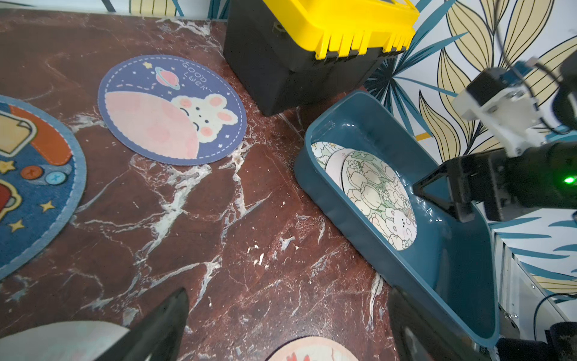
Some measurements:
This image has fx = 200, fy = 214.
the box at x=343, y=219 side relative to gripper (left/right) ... right
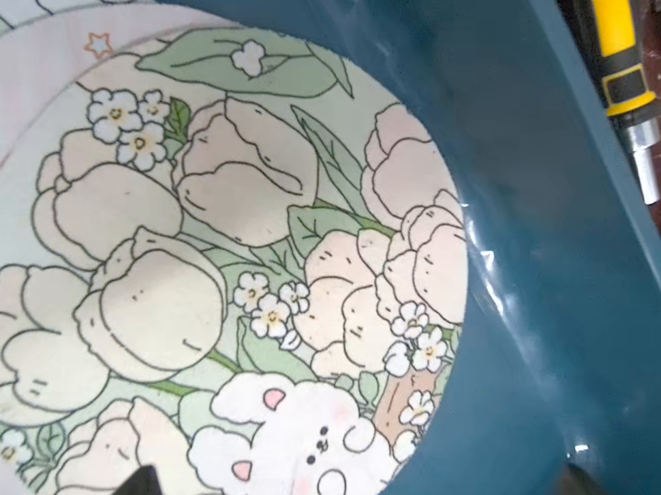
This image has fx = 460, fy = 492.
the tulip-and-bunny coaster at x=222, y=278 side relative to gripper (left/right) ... left
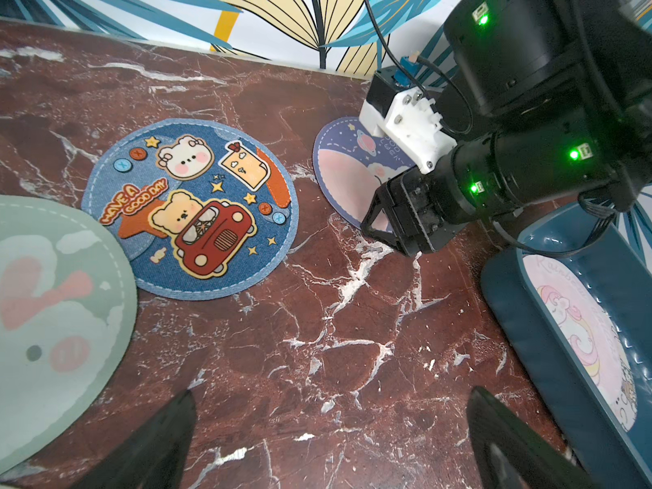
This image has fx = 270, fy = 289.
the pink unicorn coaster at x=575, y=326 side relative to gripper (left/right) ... right
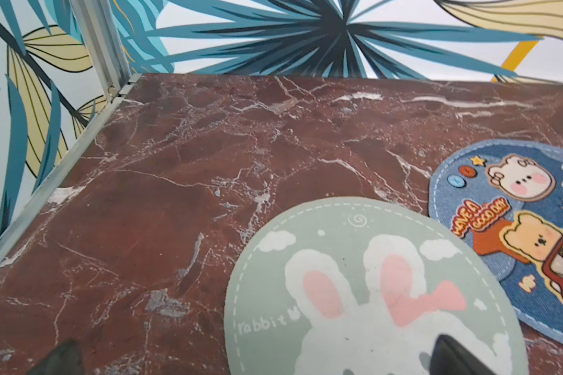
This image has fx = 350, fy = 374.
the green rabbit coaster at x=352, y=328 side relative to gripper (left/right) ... right
